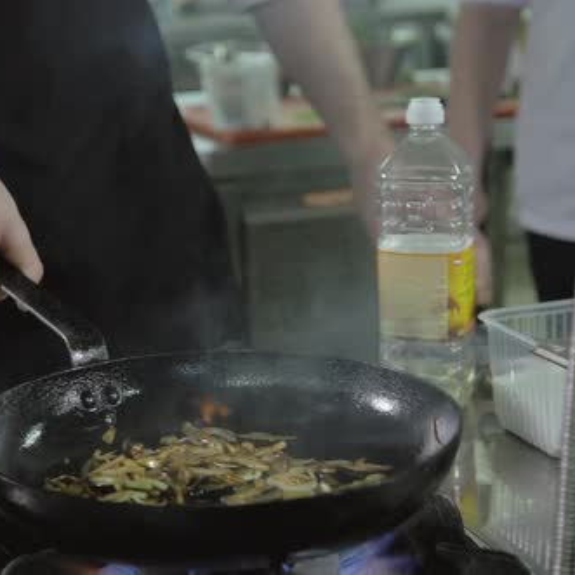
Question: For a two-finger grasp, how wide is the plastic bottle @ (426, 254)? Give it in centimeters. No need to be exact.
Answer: approximately 8 centimeters

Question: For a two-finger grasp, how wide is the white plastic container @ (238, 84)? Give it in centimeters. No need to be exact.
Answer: approximately 12 centimeters

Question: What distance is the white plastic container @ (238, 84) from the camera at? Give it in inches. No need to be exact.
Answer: approximately 105 inches

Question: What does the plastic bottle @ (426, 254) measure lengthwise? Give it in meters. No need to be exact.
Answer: approximately 0.23 meters

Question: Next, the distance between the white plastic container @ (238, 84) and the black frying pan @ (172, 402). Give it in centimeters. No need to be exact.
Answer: approximately 146 centimeters

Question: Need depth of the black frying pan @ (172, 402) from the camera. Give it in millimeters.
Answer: approximately 1261 millimeters

